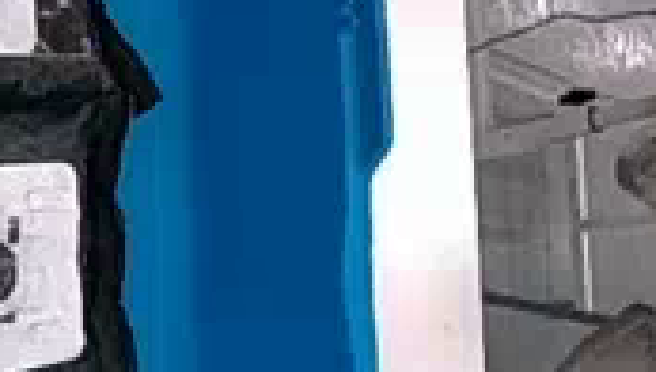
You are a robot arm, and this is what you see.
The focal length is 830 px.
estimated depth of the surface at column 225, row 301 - 29.4 cm.
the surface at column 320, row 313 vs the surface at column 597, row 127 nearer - The surface at column 320, row 313.
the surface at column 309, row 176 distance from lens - 28.0 cm.
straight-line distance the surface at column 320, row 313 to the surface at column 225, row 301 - 4.1 cm.
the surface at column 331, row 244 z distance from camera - 27.1 cm.
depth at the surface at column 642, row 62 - 285.4 cm.
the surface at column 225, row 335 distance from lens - 29.2 cm.
